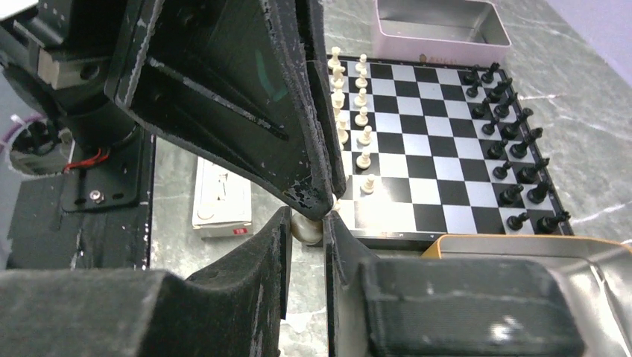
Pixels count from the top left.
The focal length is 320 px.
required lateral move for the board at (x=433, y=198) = right
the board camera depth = 14 inches
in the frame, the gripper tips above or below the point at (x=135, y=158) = below
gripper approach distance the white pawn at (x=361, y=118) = 9 inches
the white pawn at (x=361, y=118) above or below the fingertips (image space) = above
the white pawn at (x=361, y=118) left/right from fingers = right: 2 inches
